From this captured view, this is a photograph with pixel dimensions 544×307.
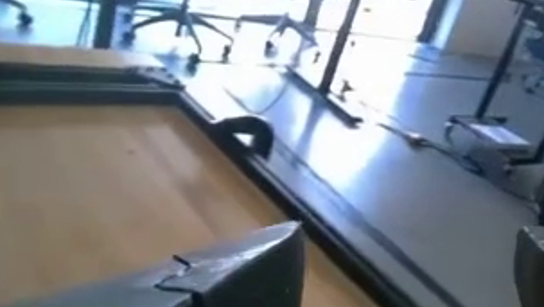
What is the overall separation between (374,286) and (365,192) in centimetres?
211.5

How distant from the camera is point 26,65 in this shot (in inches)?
29.98

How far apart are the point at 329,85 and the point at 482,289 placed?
1771mm

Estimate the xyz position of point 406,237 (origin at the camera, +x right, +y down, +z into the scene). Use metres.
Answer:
(0.568, 0.353, 2.386)

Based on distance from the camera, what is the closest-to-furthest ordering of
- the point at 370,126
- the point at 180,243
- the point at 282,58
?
1. the point at 180,243
2. the point at 370,126
3. the point at 282,58

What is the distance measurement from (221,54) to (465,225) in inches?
74.77

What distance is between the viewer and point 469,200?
2859 millimetres

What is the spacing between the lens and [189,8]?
368.4cm

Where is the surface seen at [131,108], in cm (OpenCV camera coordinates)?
(-17.3, -5.7, 77.7)

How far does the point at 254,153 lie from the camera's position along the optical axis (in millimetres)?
724

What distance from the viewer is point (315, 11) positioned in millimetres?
3951

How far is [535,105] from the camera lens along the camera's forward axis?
415.6 cm

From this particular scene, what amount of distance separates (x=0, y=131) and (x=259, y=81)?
292.9 cm

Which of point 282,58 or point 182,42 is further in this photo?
point 282,58

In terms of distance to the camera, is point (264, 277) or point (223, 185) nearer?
point (264, 277)

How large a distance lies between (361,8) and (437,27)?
1.673m

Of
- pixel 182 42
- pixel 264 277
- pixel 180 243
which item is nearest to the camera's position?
pixel 264 277

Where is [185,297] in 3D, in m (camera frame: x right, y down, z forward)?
(-0.009, 0.016, 0.067)

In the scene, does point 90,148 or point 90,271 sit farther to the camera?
point 90,148

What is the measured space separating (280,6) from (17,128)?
363.7 centimetres

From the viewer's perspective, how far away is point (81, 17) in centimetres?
340.6

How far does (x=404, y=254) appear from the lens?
2263mm

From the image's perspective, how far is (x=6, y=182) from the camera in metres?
0.573
